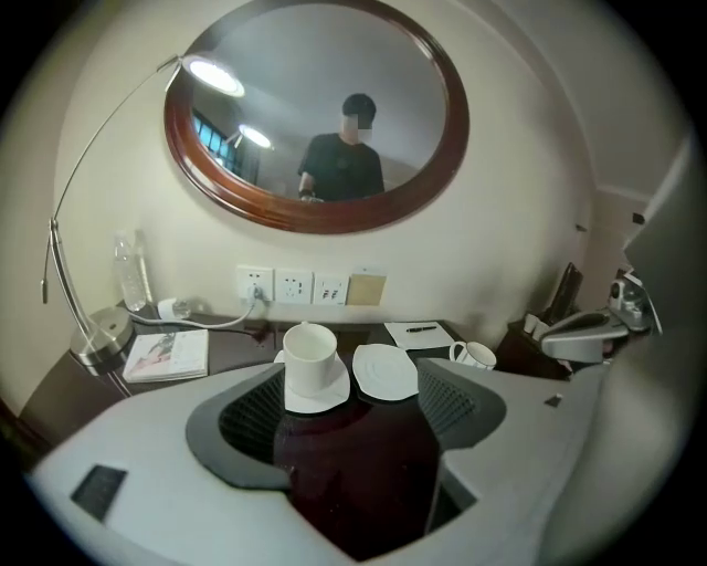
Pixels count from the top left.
[request] depth from camera for point (306, 401)
(A) 22.8 cm (B) 33.6 cm
[reply] A
[request] Distance of the cup at pixel (310, 352) relative to point (219, 364)?
(A) 11.3 cm (B) 32.6 cm (C) 6.6 cm (D) 19.2 cm
[reply] D
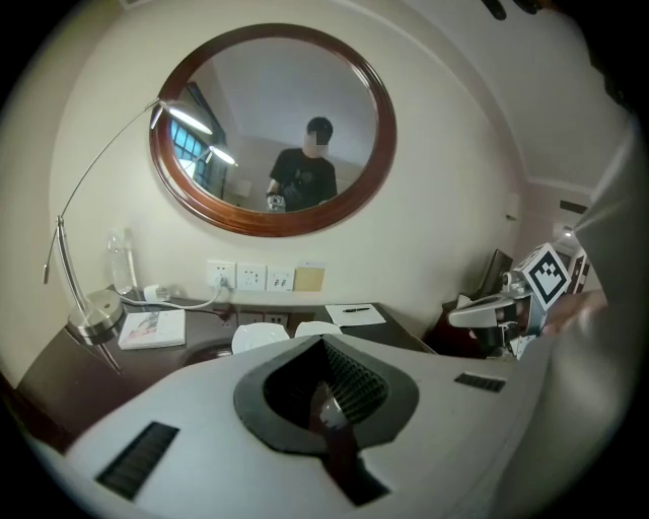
[request] depth from camera for the saucers at pixel (259, 338)
(A) 21.5 cm (B) 34.8 cm (C) 13.3 cm (D) 56.1 cm
[reply] B
[request] Distance of point (419, 170) relative to the saucers at pixel (259, 338)?
(A) 41.9 cm (B) 21.1 cm (C) 83.0 cm (D) 164.7 cm
[reply] C
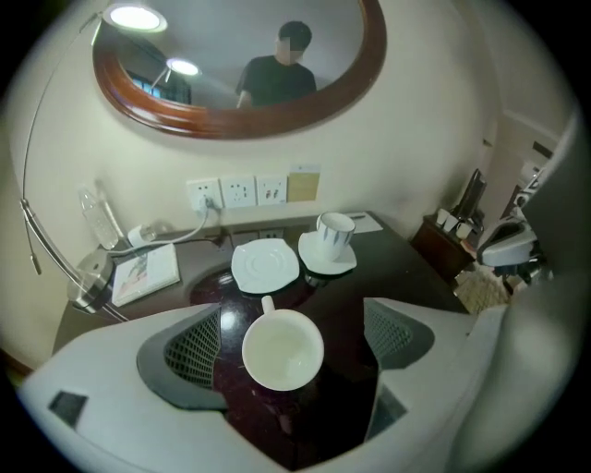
[request] depth from camera for the empty saucer at pixel (265, 264)
(A) 29.7 cm (B) 134.4 cm (C) 63.2 cm
[reply] A
[request] Distance of the empty saucer at pixel (265, 264) relative to point (217, 291)?
(A) 11.4 cm (B) 16.4 cm
[reply] A
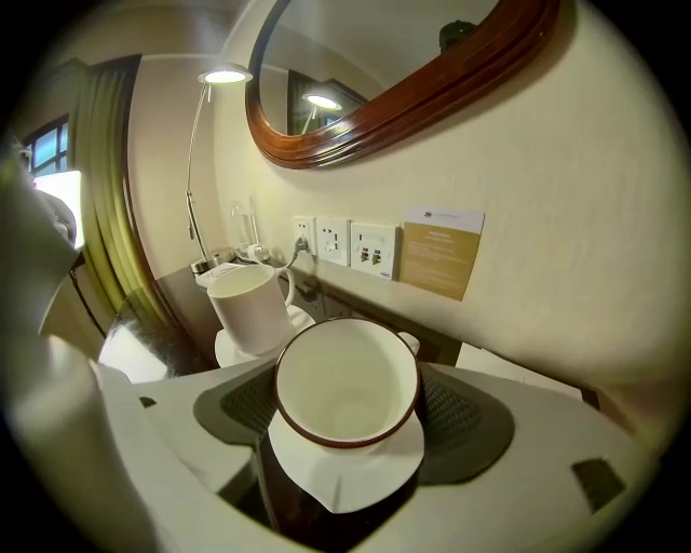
[request] depth from camera for point (459, 309)
(A) 20.3 cm (B) 9.3 cm
[reply] A
[request] Distance of point (308, 268) relative to point (405, 165)?
(A) 46.1 cm (B) 32.2 cm
[reply] B
